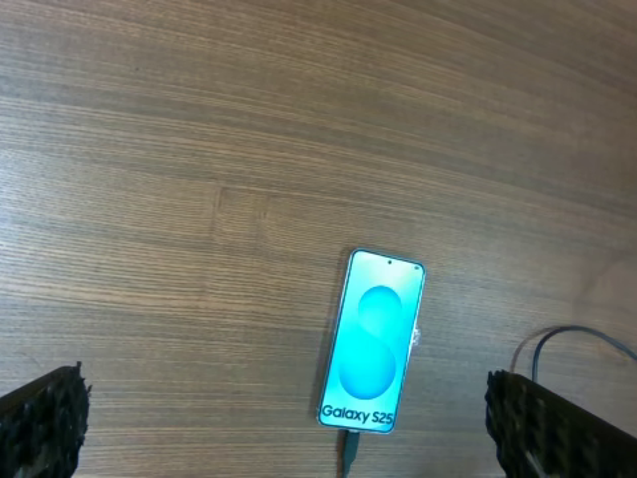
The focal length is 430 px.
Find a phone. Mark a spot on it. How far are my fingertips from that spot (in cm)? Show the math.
Where the fingertips would meet: pixel (291, 392), depth: about 9.5 cm
Phone: pixel (384, 279), depth: about 36.1 cm
Forward = object depth - fingertip depth = 36.1 - 9.5 = 26.6 cm
Right of the fingertips: about 7.5 cm
Down from the fingertips: about -0.1 cm
Total distance = sqrt(forward^2 + right^2 + down^2) = sqrt(26.6^2 + 7.5^2 + (-0.1)^2) = 27.6 cm
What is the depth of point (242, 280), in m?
0.336
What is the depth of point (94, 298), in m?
0.306
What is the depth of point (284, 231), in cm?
34.7
